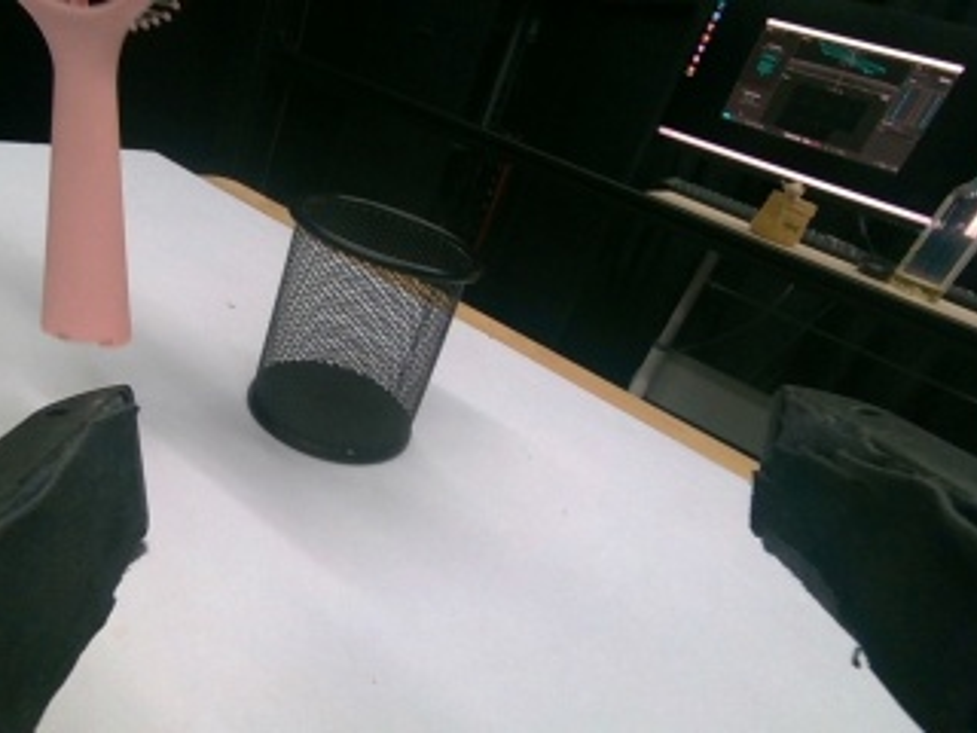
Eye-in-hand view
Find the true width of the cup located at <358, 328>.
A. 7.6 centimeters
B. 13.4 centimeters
A.

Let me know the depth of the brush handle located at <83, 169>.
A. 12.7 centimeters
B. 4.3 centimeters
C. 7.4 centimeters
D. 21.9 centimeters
D.

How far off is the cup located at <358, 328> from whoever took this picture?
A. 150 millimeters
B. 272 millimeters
B.

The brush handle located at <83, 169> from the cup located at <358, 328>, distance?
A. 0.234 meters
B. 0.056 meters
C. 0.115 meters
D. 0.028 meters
C.

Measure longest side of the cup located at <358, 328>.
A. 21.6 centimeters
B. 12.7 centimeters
B.

